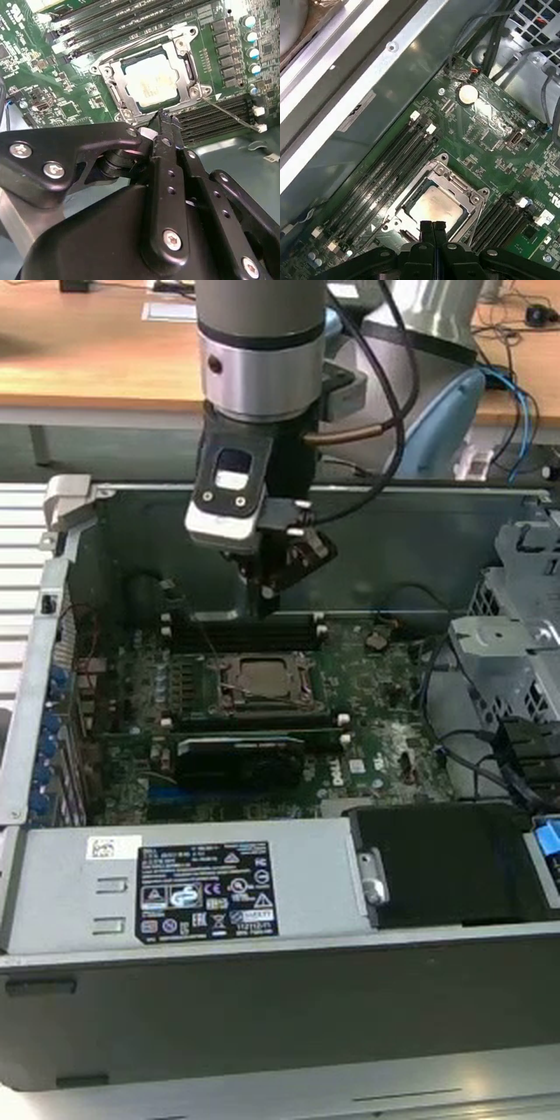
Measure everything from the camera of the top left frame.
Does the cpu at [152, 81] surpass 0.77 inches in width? Yes.
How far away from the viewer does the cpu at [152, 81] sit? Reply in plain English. Relative to the camera, the cpu at [152, 81] sits at a depth of 8.4 inches.
